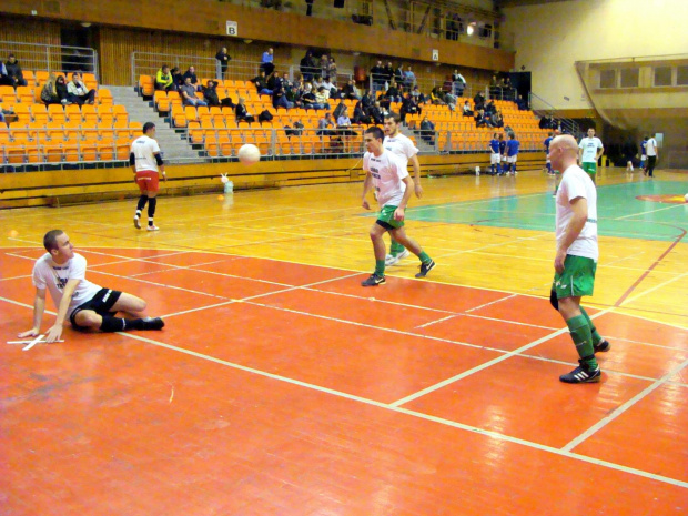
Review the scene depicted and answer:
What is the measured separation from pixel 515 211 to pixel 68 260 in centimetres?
1257

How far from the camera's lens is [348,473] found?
3928mm

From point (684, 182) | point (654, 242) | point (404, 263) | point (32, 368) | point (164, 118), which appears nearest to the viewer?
point (32, 368)

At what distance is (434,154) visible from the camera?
3155cm

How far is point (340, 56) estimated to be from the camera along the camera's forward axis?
3509cm

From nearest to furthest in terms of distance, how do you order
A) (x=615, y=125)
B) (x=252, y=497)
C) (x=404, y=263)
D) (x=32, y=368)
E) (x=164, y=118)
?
(x=252, y=497) < (x=32, y=368) < (x=404, y=263) < (x=164, y=118) < (x=615, y=125)

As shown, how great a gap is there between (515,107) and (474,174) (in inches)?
490

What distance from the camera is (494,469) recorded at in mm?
3971

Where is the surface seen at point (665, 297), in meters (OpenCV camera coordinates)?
(3.59, 0.45, 8.20)

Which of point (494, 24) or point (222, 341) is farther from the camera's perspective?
point (494, 24)

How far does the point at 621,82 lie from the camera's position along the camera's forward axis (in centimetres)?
4034

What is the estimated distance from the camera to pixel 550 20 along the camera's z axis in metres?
43.0

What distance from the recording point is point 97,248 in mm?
11625

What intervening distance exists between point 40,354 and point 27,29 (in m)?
20.8

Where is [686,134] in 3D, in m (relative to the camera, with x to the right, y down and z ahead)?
(18.47, -6.65, 39.56)

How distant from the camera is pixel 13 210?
17.2m

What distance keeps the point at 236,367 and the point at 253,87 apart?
76.2ft

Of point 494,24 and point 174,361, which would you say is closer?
point 174,361

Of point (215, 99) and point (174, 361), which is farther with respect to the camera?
point (215, 99)

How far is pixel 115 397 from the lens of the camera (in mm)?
5082

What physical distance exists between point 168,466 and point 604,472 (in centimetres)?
236

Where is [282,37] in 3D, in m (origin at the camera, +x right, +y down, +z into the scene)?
(-2.58, -9.26, 30.75)

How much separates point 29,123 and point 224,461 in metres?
16.8
